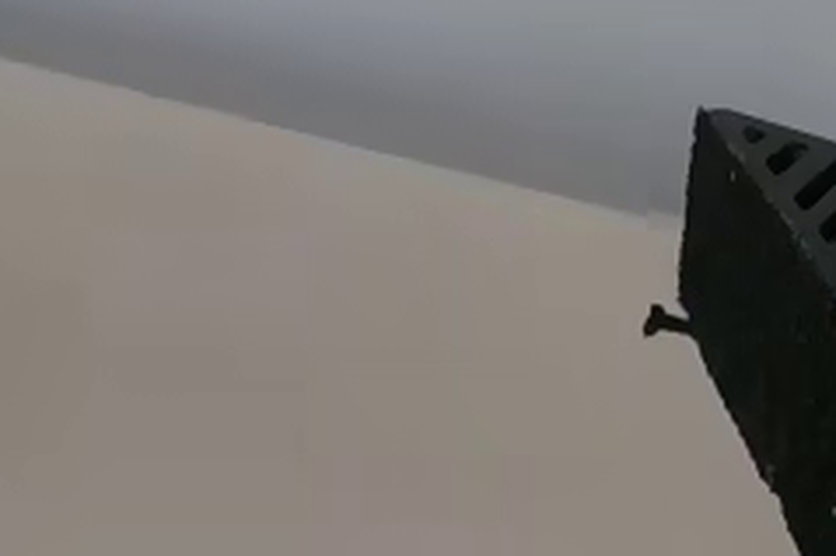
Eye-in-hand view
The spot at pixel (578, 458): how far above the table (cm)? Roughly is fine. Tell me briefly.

Its height is 0 centimetres.

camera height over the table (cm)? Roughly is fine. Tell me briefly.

It's 36 centimetres up.

